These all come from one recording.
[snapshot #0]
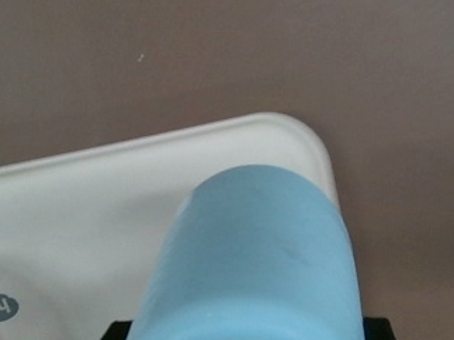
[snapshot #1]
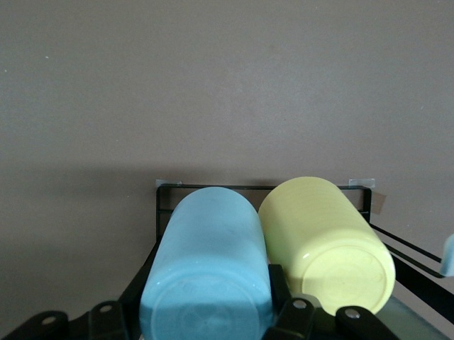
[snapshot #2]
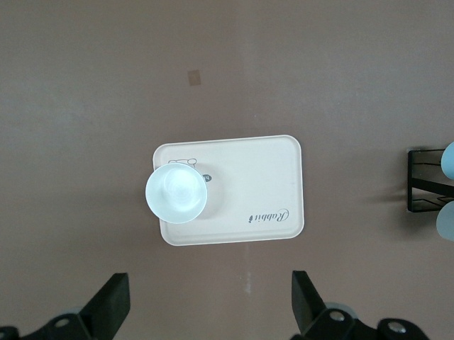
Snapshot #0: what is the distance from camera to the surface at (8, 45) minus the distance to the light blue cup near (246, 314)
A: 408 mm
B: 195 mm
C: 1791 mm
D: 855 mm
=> B
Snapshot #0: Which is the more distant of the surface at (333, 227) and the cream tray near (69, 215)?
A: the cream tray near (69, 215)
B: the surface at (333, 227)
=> A
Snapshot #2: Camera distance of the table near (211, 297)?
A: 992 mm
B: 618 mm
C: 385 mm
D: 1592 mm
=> B
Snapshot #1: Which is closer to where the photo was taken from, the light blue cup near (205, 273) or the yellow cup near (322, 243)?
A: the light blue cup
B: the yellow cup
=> A
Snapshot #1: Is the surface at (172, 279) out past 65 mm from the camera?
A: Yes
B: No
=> A
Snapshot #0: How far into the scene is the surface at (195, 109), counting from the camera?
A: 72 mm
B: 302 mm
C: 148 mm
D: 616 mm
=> B
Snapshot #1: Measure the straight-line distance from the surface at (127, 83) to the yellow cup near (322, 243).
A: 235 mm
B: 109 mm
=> A
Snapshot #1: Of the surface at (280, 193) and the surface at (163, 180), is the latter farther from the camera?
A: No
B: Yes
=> B
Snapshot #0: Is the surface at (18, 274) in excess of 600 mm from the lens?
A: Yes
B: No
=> B
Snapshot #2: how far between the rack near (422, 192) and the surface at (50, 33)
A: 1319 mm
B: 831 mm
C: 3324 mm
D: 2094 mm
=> B
